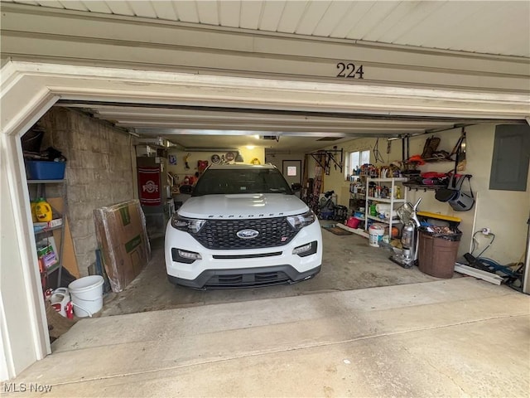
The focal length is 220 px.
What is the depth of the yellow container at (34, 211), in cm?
205.5
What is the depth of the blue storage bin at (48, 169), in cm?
206.4
